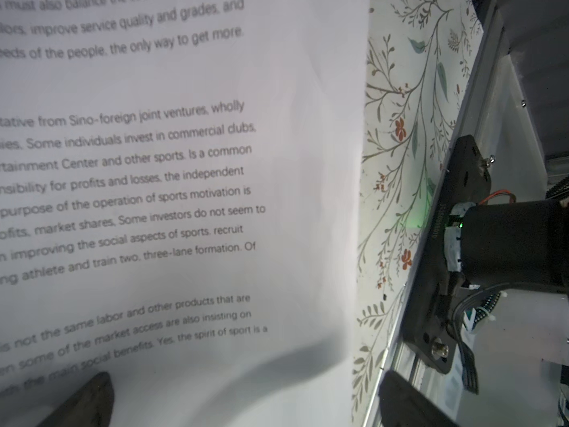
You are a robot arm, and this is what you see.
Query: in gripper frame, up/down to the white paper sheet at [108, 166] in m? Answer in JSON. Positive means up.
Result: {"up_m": 0.063}
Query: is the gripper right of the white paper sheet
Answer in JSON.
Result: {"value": true}
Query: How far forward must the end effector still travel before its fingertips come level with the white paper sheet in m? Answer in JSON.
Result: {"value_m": 0.038}
